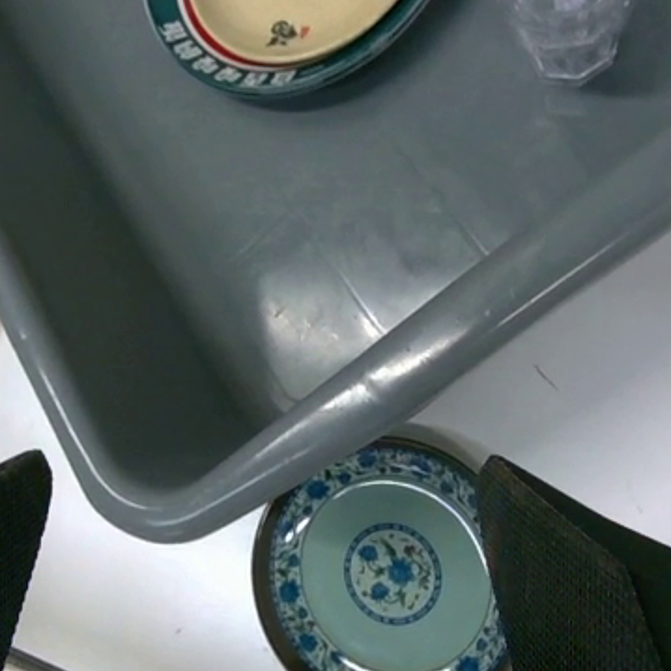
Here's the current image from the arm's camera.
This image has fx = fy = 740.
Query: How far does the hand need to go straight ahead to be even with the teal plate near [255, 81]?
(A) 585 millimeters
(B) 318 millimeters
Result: (B) 318 millimeters
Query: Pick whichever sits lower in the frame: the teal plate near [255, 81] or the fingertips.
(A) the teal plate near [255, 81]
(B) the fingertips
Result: (B) the fingertips
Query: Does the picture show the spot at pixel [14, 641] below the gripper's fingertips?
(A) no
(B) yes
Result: (B) yes
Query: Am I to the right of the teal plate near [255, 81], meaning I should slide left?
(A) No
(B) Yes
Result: (B) Yes
